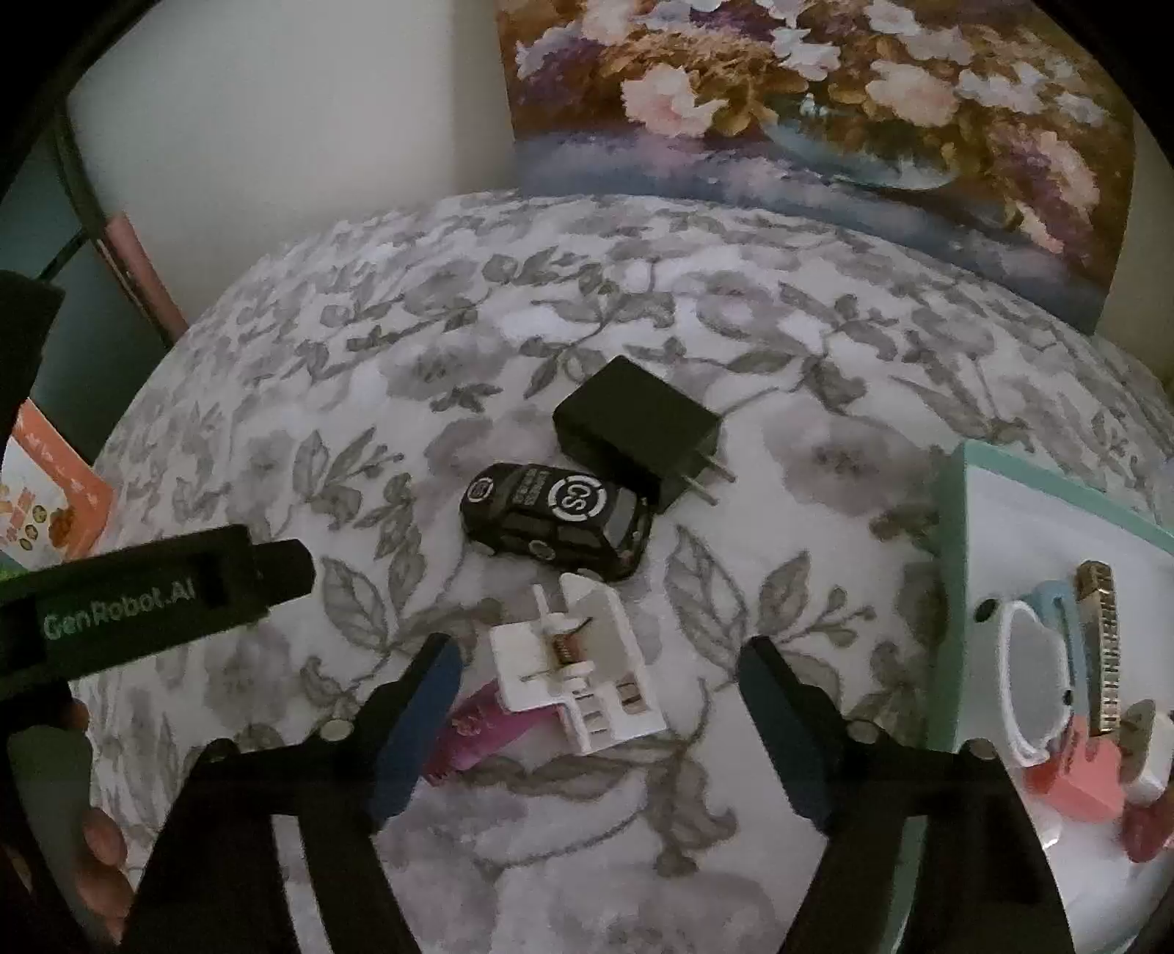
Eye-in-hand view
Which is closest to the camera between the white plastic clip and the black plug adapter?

The white plastic clip, I think.

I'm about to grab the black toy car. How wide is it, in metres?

roughly 0.034m

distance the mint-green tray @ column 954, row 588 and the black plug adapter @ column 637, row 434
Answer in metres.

roughly 0.127m

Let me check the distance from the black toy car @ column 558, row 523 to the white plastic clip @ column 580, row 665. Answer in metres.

Straight line: 0.052m.

